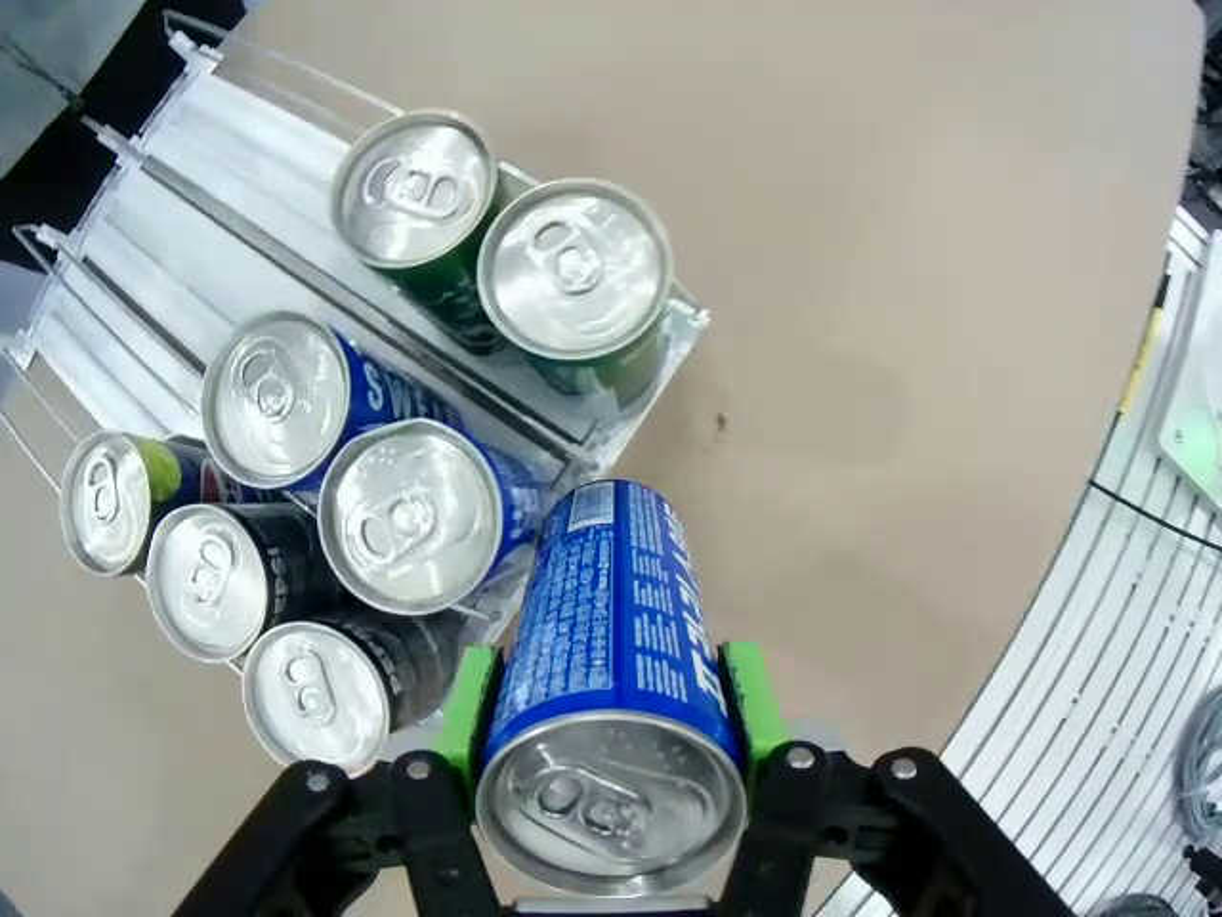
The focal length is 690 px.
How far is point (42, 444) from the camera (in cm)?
32.9
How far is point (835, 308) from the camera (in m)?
0.320
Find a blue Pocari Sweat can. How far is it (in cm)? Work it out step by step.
Position in the image: (611, 631)
Edges: (499, 686), (722, 686)
Apparent span = 722 − 499 = 223 px
Physical span ≈ 4.2 cm
Depth = focal length × physical span / apparent span = 690 × 4.2 / 223 = 13.0 cm
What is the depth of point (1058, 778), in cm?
42.7
